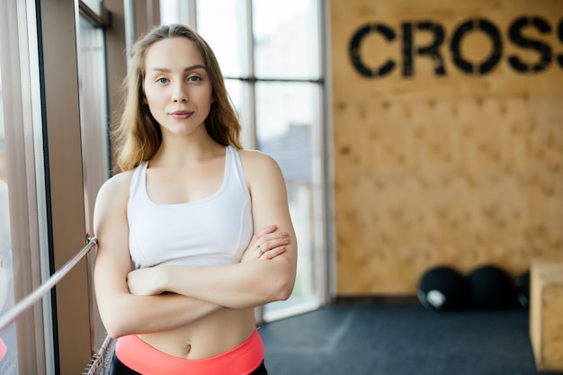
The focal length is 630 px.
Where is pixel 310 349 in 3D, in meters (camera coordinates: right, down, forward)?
(0.19, 1.06, 4.16)

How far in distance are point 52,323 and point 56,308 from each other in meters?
0.05

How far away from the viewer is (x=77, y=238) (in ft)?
6.43

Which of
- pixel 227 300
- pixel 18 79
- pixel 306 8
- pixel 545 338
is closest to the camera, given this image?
pixel 227 300

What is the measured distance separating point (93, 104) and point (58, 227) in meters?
0.88

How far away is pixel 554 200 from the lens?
200 inches

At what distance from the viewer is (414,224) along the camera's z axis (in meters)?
5.14

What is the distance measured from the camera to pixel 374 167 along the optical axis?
5.12 metres

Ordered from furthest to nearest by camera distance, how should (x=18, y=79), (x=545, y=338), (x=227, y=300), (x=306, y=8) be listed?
(x=306, y=8) → (x=545, y=338) → (x=18, y=79) → (x=227, y=300)

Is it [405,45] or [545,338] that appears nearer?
[545,338]

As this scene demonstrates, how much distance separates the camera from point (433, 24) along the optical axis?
5.02 metres

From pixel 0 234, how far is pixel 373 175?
375 cm

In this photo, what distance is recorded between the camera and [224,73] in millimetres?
4477

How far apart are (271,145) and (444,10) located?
1752 mm

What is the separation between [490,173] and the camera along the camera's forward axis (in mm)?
5105

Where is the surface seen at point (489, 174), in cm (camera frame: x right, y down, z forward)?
(168, -11, 511)

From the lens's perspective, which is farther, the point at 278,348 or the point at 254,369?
the point at 278,348

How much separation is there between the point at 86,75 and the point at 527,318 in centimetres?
364

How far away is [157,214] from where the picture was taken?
1469 millimetres

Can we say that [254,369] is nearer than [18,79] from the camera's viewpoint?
Yes

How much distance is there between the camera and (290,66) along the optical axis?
4965 mm

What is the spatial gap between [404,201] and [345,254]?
0.64m

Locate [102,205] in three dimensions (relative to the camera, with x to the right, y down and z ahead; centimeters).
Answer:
(-43, 4, 152)
